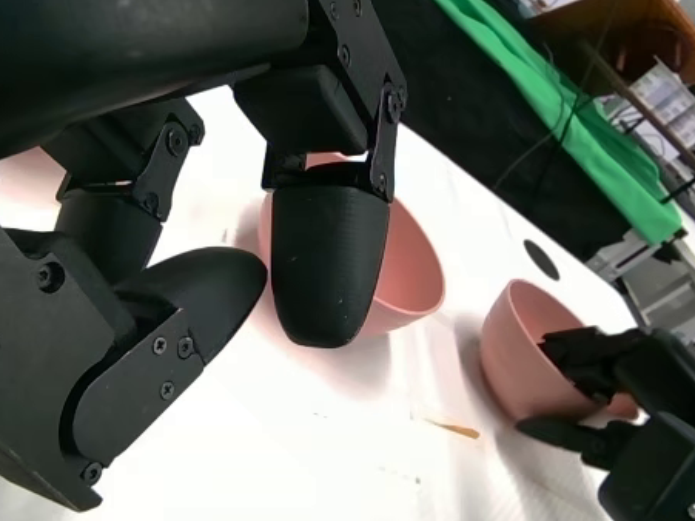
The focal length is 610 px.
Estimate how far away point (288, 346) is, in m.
0.317
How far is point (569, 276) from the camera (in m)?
0.731
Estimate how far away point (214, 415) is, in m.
0.256
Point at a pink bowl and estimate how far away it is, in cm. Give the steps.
Location: (529, 387)
Edge pixels: (497, 298), (578, 420)
Apparent span = √((578 − 497)² + (420 − 298)²) = 146 px
True span ≈ 8.9 cm
Depth = focal length × true span / apparent span = 610 × 8.9 / 146 = 37.2 cm
